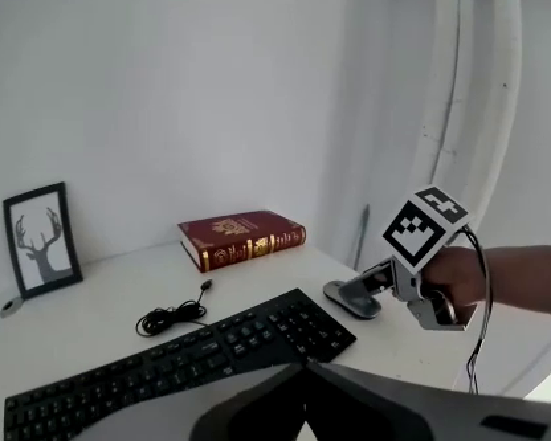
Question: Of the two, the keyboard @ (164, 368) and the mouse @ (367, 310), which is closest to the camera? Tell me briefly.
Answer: The keyboard is closer.

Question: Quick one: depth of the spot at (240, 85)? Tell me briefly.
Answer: 46.9 centimeters.

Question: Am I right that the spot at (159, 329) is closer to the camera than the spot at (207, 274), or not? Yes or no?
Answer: Yes.

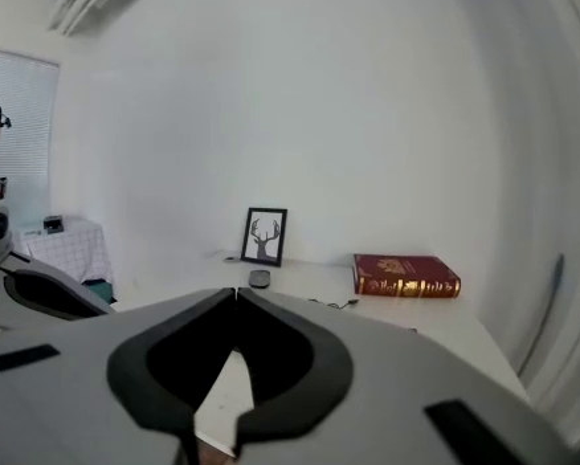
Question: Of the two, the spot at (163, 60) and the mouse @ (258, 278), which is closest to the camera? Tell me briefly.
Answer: The mouse @ (258, 278) is closer.

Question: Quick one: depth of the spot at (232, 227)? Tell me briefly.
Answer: 79.4 centimeters.

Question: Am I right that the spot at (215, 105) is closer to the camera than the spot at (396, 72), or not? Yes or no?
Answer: No.

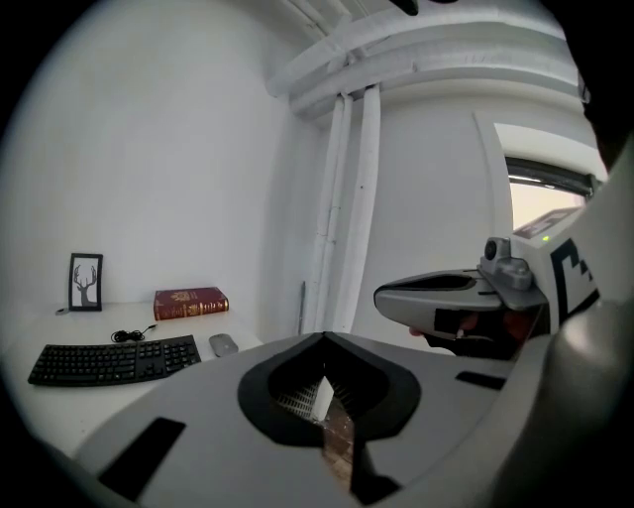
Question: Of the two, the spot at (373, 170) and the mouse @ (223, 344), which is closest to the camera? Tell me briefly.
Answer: The mouse @ (223, 344) is closer.

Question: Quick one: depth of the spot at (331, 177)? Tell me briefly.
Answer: 65.4 centimeters.

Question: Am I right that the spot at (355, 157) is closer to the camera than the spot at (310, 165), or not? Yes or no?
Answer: Yes.

